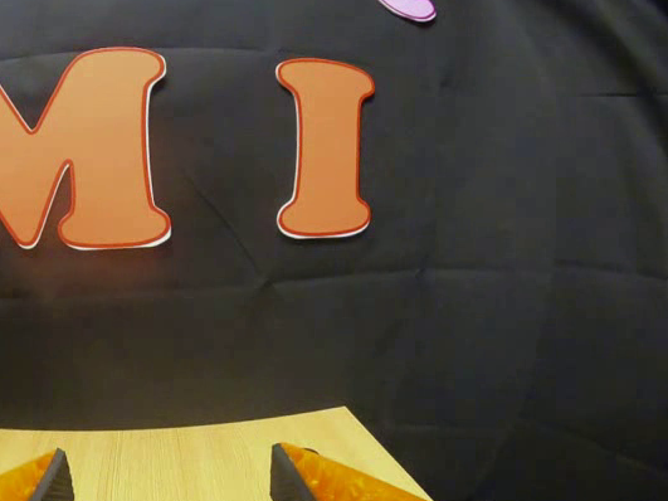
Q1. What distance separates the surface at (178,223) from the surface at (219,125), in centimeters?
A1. 16.7 centimeters

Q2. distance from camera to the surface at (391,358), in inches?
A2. 30.8 inches

